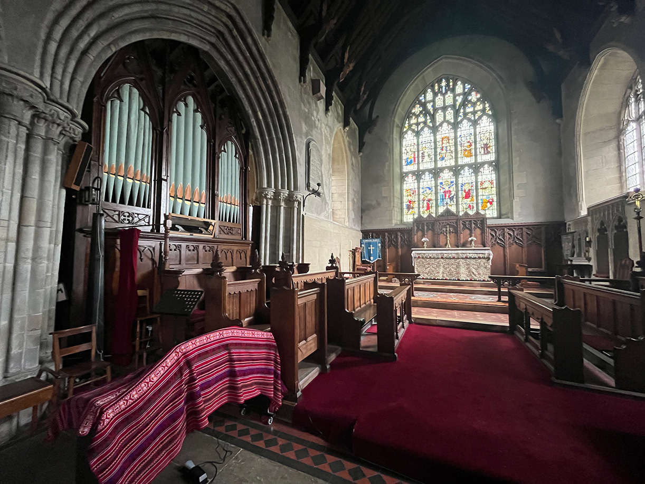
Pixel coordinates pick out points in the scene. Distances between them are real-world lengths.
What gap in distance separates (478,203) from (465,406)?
901cm

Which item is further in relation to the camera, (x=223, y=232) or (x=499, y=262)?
(x=499, y=262)

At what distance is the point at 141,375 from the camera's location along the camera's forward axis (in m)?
1.53

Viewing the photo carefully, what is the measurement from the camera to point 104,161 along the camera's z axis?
139 inches

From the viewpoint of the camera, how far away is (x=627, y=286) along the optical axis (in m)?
3.86

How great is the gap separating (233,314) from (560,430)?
109 inches

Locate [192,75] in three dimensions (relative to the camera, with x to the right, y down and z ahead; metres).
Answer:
(-2.37, -3.04, 5.12)

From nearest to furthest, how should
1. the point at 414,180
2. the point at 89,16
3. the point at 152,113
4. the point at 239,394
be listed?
1. the point at 239,394
2. the point at 89,16
3. the point at 152,113
4. the point at 414,180

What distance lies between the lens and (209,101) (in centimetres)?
530

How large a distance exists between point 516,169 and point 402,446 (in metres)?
9.82

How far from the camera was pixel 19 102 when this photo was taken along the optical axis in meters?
2.24

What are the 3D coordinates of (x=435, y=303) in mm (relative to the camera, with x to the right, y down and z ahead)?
(2317, 1264, 5754)

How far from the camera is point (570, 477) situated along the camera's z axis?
1.49m

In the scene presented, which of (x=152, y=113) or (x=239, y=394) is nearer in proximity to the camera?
(x=239, y=394)

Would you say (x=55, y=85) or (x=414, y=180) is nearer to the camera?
(x=55, y=85)

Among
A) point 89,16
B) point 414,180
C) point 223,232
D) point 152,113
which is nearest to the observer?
point 89,16

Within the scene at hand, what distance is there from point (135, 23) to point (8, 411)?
4178 millimetres

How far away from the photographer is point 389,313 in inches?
131

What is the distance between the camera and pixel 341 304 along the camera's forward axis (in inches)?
140

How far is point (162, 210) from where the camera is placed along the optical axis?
13.9 feet

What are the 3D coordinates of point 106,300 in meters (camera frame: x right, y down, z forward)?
(-2.54, 0.69, 3.32)

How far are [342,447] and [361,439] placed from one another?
0.20 m

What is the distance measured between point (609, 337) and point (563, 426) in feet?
5.59
